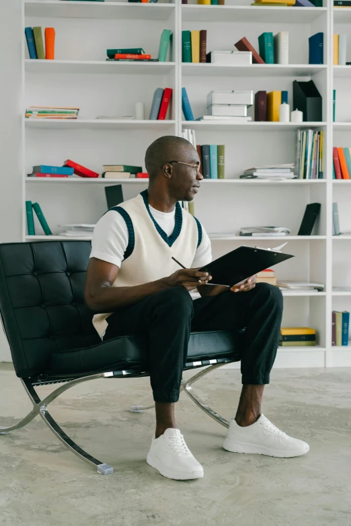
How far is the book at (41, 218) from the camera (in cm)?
387.5
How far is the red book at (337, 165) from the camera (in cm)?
405.5
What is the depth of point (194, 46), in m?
3.932
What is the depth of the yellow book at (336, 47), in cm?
404.3
